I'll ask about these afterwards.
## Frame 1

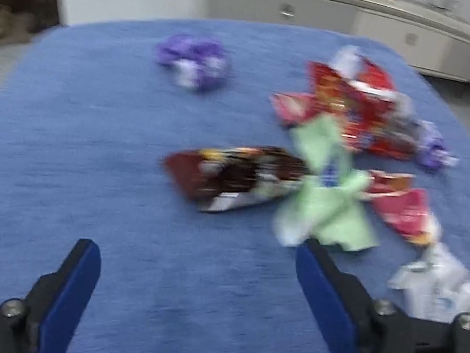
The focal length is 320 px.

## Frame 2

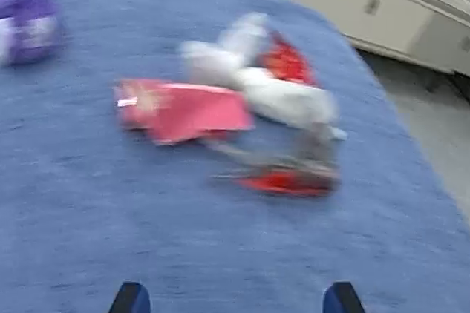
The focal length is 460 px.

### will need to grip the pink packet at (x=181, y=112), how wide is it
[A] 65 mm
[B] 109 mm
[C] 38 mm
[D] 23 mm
C

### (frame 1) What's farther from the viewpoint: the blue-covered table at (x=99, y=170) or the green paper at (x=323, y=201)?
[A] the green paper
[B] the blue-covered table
B

